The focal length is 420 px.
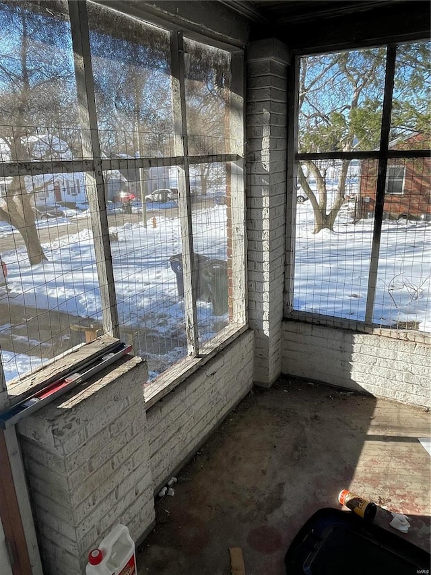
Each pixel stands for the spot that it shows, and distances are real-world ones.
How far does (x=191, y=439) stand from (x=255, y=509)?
65 centimetres

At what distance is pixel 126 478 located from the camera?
2.22 m

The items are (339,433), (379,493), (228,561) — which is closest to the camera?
(228,561)

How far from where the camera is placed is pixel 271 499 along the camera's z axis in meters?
2.70

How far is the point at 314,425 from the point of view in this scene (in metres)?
3.39

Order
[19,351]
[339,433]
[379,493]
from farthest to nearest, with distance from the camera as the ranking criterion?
[339,433]
[379,493]
[19,351]

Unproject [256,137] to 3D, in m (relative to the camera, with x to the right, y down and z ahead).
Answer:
(0.33, -1.18, 3.31)

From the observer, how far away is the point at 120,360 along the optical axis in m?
2.18

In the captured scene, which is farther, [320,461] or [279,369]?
[279,369]

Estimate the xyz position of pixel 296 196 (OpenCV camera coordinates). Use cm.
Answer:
(72, -80, 370)

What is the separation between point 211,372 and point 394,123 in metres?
2.34

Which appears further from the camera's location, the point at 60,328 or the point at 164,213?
the point at 164,213

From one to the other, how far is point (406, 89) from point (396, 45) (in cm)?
32

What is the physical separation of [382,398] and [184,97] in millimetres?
2959

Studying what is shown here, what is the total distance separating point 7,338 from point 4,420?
0.34 metres

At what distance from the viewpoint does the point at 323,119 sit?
3.41 m

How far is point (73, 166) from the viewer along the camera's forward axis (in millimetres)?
1918

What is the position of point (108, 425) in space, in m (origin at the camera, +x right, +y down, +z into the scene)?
(-0.52, 0.67, 2.03)

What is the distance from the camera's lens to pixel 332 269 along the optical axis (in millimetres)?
3711

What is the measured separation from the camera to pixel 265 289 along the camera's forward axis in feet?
11.8

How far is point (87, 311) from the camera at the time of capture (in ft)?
7.09

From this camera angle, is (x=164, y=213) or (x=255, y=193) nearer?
(x=164, y=213)

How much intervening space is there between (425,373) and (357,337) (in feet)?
1.94
